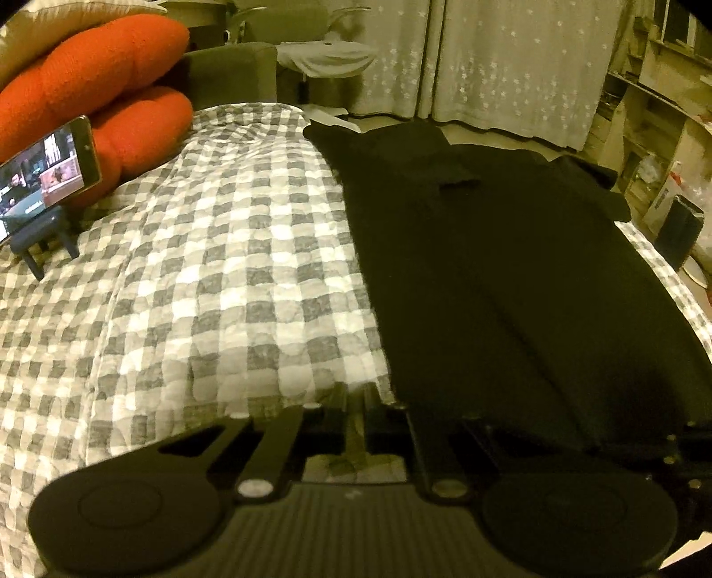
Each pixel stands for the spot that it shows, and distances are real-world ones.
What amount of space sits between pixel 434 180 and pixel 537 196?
13.1 centimetres

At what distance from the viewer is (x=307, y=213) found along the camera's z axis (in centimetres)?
27.3

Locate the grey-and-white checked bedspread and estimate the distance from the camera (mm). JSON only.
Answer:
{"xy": [214, 276], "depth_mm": 213}

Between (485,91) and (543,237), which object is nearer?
(543,237)

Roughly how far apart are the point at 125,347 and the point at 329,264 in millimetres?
151

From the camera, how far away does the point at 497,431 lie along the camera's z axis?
85mm

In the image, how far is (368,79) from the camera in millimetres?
1462

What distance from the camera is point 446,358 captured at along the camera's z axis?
183mm

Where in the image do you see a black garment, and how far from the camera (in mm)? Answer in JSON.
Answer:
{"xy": [512, 276], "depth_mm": 233}

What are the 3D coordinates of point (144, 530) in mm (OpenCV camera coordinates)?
(-37, 38, 42)

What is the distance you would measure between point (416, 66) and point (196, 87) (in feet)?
4.75

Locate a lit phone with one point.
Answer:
(40, 178)

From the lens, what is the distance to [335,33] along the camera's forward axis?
1269mm

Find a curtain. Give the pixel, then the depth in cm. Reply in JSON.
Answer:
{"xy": [512, 58], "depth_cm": 128.4}

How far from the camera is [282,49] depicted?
0.94 m

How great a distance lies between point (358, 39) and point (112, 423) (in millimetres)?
1883

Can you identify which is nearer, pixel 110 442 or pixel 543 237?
pixel 110 442

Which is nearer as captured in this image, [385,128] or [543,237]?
[543,237]

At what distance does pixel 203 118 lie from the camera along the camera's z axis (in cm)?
49.7

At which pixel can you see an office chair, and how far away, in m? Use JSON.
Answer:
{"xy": [325, 58], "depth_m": 0.970}

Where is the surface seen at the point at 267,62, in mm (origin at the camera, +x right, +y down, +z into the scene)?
(-165, -491, 496)

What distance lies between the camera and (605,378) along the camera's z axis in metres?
0.18
